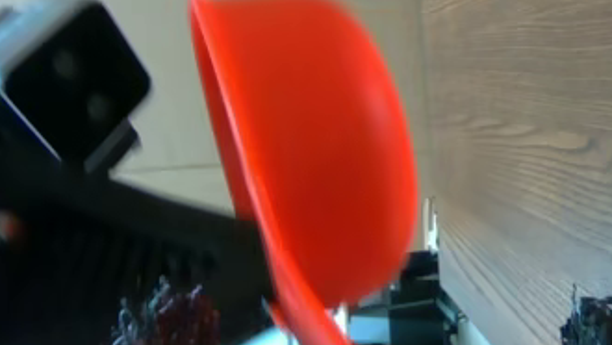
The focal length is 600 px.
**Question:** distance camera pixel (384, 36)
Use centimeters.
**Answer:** 86.6 centimeters or so.

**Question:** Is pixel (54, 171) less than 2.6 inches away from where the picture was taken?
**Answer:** Nope.

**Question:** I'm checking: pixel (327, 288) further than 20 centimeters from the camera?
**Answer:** Nope.

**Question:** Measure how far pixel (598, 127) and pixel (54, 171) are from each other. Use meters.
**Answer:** I get 0.359 meters.

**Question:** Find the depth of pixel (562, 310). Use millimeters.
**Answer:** 483 millimeters, roughly.

